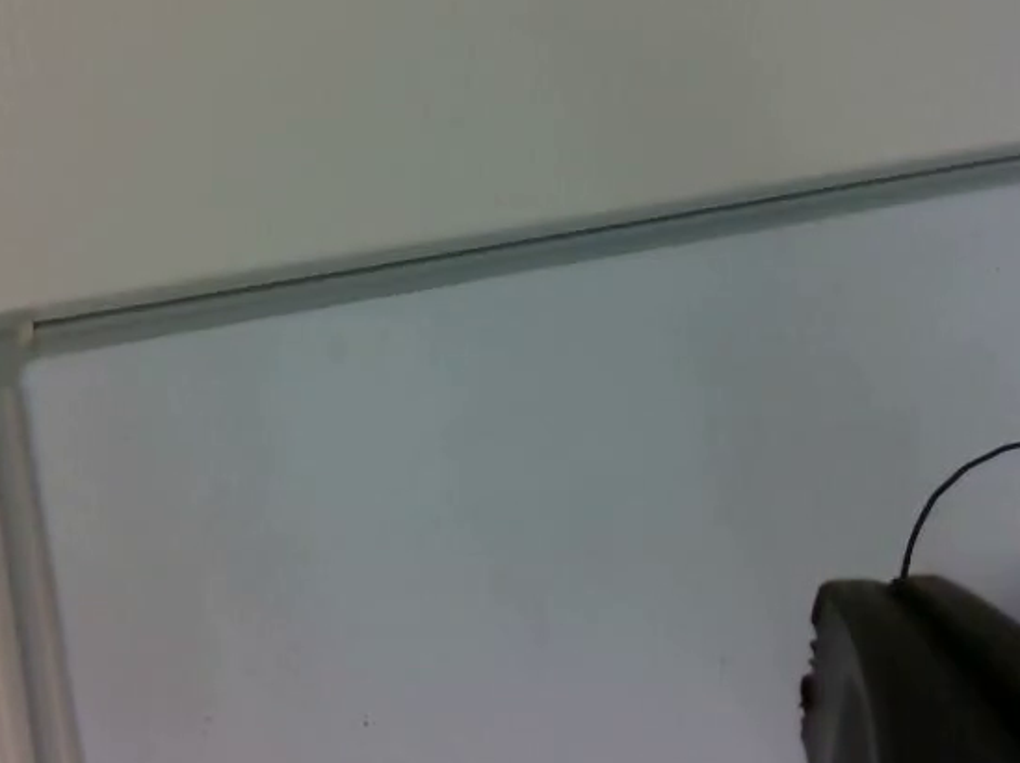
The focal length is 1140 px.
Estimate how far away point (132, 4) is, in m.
0.42
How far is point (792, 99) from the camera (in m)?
0.46
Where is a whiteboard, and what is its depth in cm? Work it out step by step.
Location: (511, 507)
Edge pixels: (19, 608), (971, 455)
Size in the image = sqrt((971 - 19)**2 + (608 - 455)**2) = 964 px
Physical size ~ 31.5 cm
Distance from the camera = focal length * physical size / size in the image = 1140 * 31.5 / 964 = 37.3 cm
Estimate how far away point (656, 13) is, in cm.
47.1
